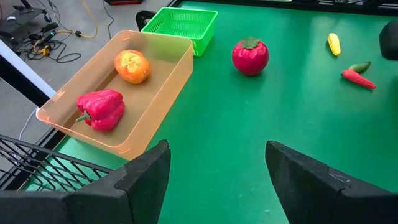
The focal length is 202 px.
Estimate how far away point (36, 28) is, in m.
2.499
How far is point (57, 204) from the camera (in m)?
0.035
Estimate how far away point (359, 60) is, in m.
0.394
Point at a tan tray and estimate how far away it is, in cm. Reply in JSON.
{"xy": [161, 102], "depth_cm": 34.0}
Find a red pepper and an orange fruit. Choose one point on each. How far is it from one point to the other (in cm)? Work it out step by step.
Red pepper: pixel (99, 109), depth ≈ 33.1 cm
Orange fruit: pixel (132, 66), depth ≈ 39.5 cm
Gap in the image plane ≈ 9.2 cm
Depth gap = 39.5 − 33.1 = 6.4 cm
Total distance = √(gap in the image plane² + depth gap²) = √(9.2² + 6.4²) = 11.2 cm
